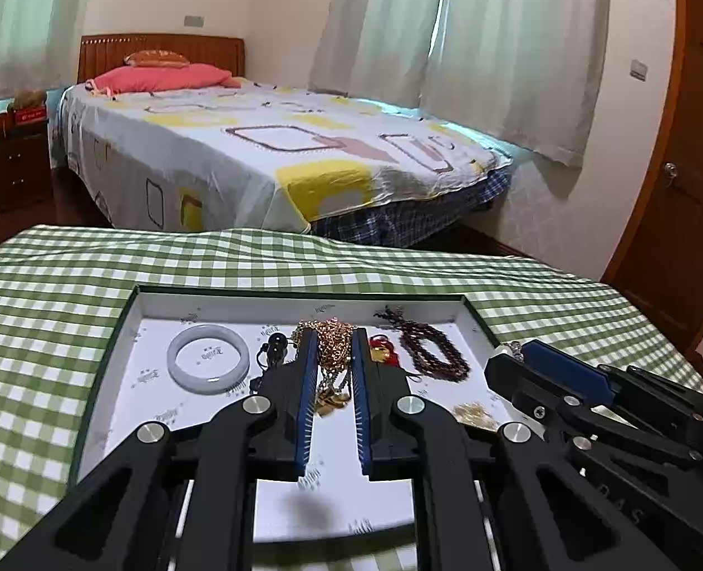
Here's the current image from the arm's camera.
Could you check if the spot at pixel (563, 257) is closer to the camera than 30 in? No.
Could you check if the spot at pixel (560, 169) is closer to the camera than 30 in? No.
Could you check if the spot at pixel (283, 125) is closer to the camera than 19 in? No.
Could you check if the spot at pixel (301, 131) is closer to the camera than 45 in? Yes.
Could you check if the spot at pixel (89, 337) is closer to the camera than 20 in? Yes.
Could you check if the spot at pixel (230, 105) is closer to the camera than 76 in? Yes.
